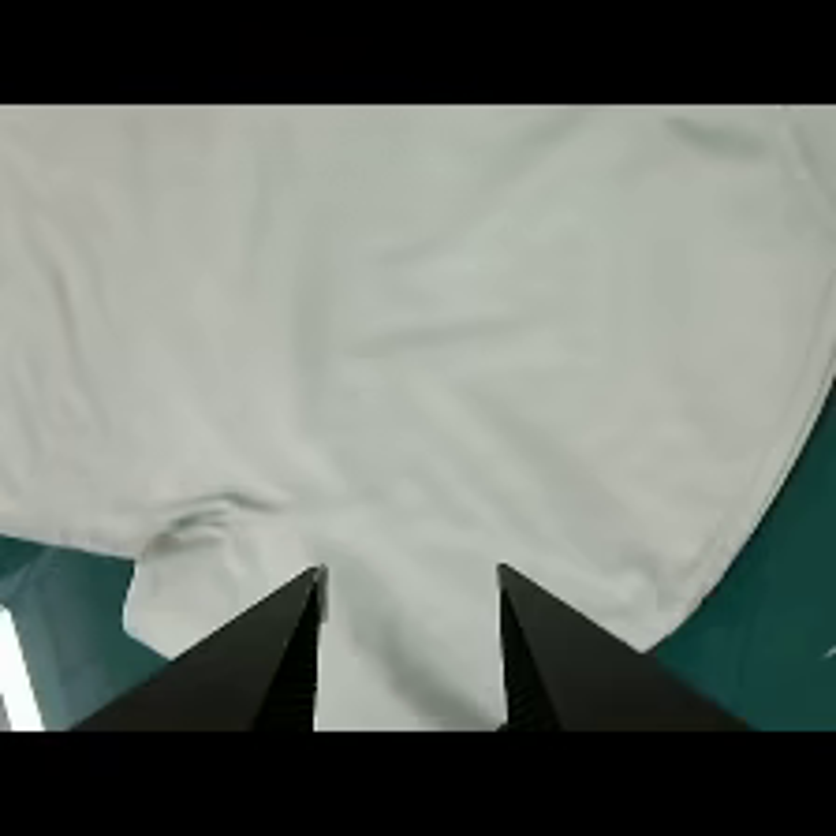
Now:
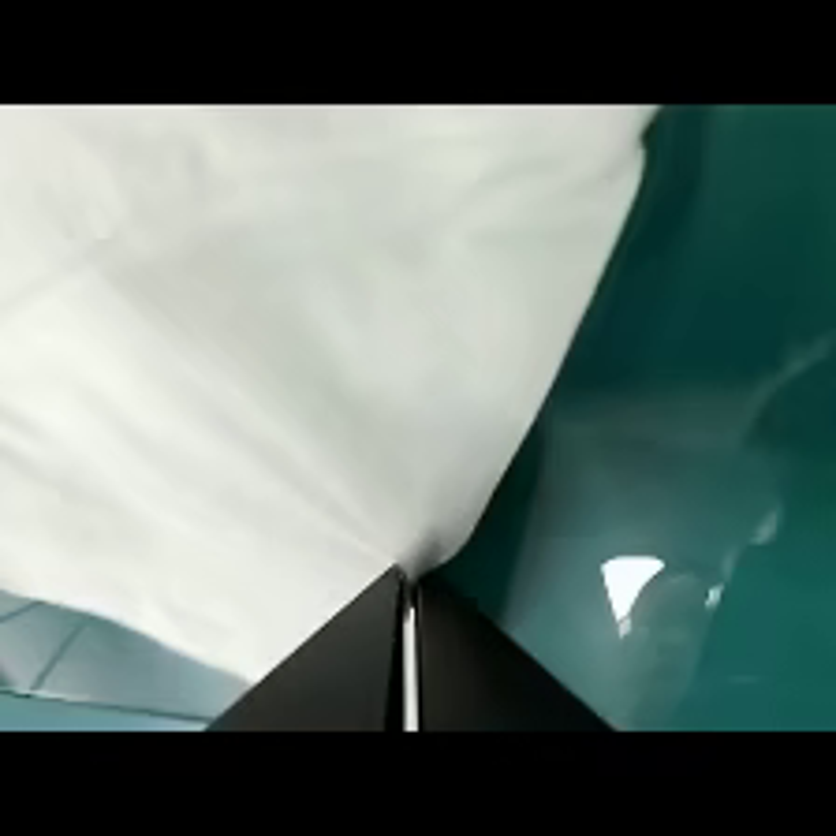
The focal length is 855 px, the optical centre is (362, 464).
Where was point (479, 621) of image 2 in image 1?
on the gripper
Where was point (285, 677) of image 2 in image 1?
on the gripper
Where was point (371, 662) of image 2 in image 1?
on the gripper
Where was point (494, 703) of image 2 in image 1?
on the gripper
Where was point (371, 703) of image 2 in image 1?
on the gripper
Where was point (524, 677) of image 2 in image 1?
on the gripper
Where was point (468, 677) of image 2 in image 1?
on the gripper
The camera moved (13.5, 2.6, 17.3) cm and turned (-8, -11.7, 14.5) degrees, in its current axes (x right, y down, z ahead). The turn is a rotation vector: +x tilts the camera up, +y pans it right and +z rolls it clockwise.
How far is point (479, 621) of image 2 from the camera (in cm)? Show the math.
In image 1: it moves with the camera, so can't triangulate
Depth ≈ 13.7 cm
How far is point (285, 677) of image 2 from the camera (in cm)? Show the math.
In image 1: it moves with the camera, so can't triangulate
Depth ≈ 11.7 cm
